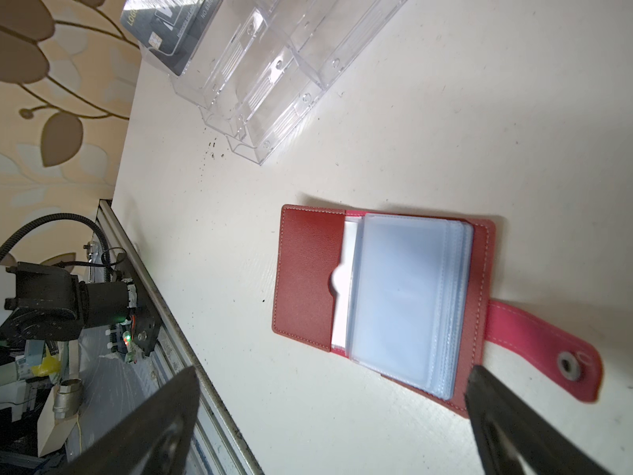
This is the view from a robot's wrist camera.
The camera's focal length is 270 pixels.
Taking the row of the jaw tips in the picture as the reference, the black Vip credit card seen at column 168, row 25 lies above it.
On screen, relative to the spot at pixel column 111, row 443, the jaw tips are higher.
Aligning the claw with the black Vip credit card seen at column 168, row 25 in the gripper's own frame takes 14.0 centimeters left and 13.5 centimeters up.
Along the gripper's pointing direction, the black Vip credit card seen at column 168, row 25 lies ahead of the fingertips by 21.4 centimeters.
